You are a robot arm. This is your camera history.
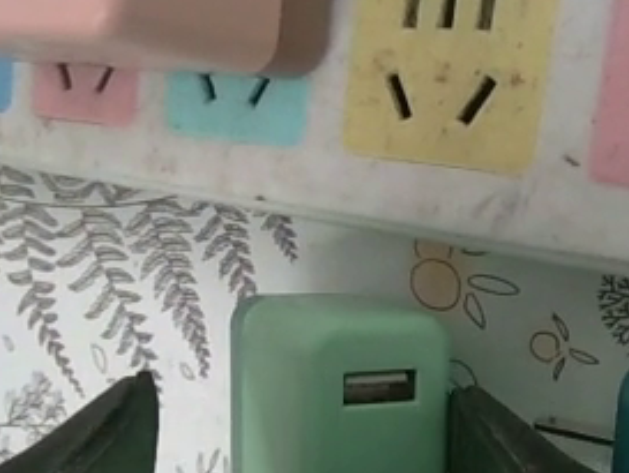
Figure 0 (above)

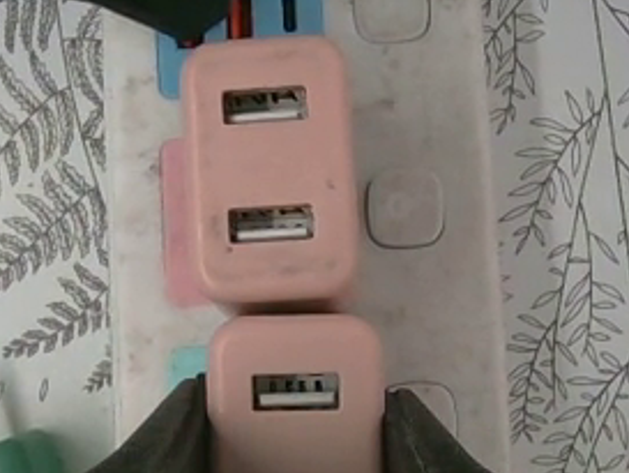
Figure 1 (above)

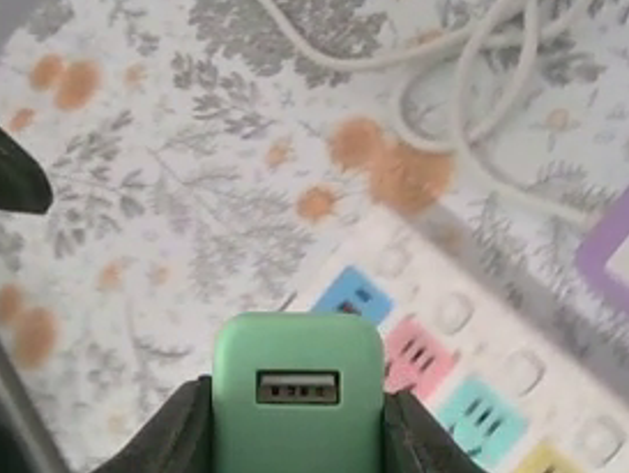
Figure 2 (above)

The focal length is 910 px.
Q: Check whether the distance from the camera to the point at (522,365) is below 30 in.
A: Yes
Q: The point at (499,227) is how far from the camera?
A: Roughly 17.0 in
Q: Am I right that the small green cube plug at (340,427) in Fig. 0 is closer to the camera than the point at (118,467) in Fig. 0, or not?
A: No
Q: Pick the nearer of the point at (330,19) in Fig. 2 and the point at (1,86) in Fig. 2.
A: The point at (330,19) in Fig. 2
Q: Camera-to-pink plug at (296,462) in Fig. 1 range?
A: Roughly 5.0 in
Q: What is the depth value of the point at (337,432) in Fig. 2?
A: Roughly 5.2 in
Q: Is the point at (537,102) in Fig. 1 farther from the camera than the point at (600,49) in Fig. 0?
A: Yes
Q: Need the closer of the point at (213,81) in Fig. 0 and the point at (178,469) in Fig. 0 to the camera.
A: The point at (213,81) in Fig. 0
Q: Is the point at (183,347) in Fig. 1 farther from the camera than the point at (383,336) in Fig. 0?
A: Yes
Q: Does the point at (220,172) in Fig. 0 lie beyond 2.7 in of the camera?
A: Yes
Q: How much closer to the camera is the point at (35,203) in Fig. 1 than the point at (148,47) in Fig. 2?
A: 15.7 in
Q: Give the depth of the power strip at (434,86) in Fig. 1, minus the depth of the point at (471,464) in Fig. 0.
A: 2.3 in
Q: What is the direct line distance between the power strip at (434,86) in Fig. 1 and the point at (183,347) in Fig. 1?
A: Roughly 2.9 in
